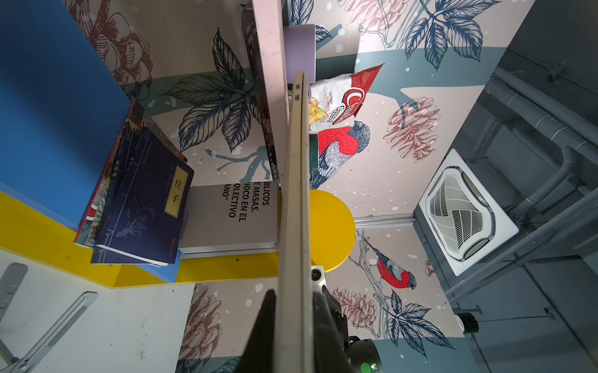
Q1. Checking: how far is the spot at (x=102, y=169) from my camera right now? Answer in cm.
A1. 29.2

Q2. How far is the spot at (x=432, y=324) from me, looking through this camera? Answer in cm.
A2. 71.7

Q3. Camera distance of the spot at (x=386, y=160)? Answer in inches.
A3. 29.0

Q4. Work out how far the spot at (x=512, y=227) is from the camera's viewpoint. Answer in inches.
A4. 61.6

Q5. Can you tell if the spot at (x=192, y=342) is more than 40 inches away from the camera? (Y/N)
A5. N

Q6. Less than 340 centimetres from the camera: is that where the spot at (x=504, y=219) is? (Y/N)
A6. Y

